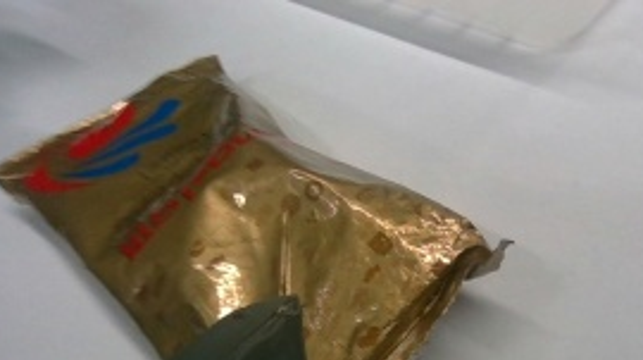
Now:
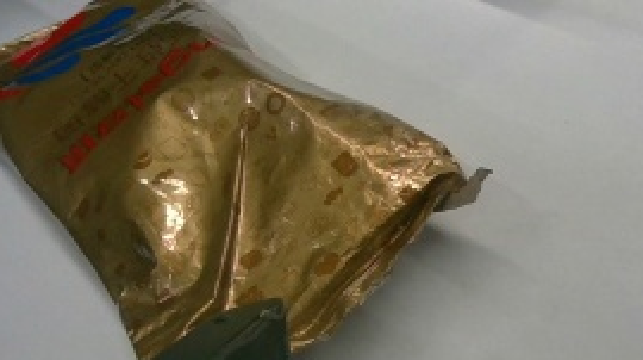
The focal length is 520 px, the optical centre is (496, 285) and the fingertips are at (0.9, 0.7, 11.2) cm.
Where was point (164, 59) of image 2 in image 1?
[212, 153]
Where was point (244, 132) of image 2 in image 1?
[286, 217]
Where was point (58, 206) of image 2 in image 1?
[119, 291]
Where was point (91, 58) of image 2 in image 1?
[149, 157]
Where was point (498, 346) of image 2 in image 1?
out of view
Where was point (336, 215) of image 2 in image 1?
[375, 291]
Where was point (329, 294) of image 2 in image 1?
out of view
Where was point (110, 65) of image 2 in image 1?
[168, 165]
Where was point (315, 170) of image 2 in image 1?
[354, 250]
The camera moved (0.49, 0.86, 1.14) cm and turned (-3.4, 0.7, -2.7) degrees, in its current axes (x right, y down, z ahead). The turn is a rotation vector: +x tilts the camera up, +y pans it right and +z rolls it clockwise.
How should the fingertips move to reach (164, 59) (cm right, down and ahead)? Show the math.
In image 1: (212, 153)
Lens distortion: small
Corrected for the turn = (212, 153) rotated by (3.4, -0.7, 2.7) degrees = (206, 105)
Disparity in y = 105 - 59 = 46 px
Pixels from centre = 105 - 285 = -180 px
Depth = (focal length × move down - pixels from centre × move ahead) / disparity = (520 × 0.86 - (-180) × 1.14) / 46 = (447.2 - (-205.2)) / 46 = 652.4 / 46 = 14.2 cm
Right of the camera = (x - centre x) × depth / focal length = (164 - 496) × 14.2 / 520 = -9.1 cm
Down from the camera = (y - centre y) × depth / focal length = (59 - 285) × 14.2 / 520 = -6.2 cm
Offset = (right, down, depth) - fingertips = (-9.1, -6.2, 14.2) - (0.9, 0.7, 11.2) = (-10.0, -6.9, 3.0) cm
Between the fingers? no
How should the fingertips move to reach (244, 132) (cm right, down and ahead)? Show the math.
In image 1: (286, 217)
Lens distortion: small
Corrected for the turn = (286, 217) rotated by (3.4, -0.7, 2.7) degrees = (281, 175)
Disparity in y = 175 - 132 = 43 px
Pixels from centre = 175 - 285 = -110 px
Depth = (focal length × move down - pixels from centre × move ahead) / disparity = (520 × 0.86 - (-110) × 1.14) / 43 = (447.2 - (-125.4)) / 43 = 572.6 / 43 = 13.3 cm
Right of the camera = (x - centre x) × depth / focal length = (244 - 496) × 13.3 / 520 = -6.4 cm
Down from the camera = (y - centre y) × depth / focal length = (132 - 285) × 13.3 / 520 = -3.9 cm
Offset = (right, down, depth) - fingertips = (-6.4, -3.9, 13.3) - (0.9, 0.7, 11.2) = (-7.3, -4.6, 2.1) cm
Between the fingers? no
